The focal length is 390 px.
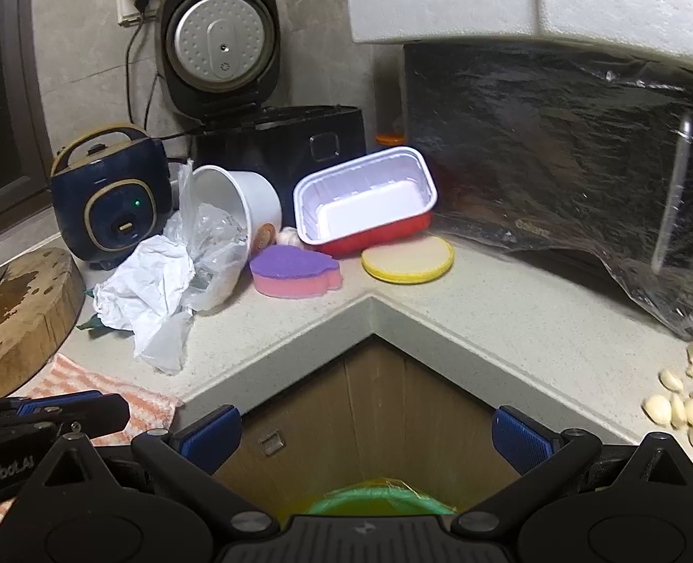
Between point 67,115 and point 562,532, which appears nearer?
point 562,532

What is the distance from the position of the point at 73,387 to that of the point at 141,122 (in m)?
0.593

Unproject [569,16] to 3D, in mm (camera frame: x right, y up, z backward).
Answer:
(177, 225, -223)

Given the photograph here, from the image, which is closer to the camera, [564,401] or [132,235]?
[564,401]

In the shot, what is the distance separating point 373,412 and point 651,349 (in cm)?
36.1

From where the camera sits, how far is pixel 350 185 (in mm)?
526

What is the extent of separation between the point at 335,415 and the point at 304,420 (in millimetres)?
48

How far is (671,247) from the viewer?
26.5 centimetres

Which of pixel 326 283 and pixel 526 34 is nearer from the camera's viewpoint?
pixel 526 34

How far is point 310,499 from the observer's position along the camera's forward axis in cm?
50.8

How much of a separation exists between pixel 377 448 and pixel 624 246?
0.430 meters

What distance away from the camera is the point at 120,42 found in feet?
1.900

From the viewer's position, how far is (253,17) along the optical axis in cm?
65.5

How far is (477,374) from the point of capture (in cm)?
33.3

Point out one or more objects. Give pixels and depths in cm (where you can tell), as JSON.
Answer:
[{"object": "green-rimmed bin", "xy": [379, 496], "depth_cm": 52.8}, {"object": "chopping board", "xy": [12, 317]}]

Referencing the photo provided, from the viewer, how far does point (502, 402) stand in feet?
1.046

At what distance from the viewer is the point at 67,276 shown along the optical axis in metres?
0.451

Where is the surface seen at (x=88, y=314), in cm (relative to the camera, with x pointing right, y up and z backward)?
(-36.5, -3.9, -45.5)
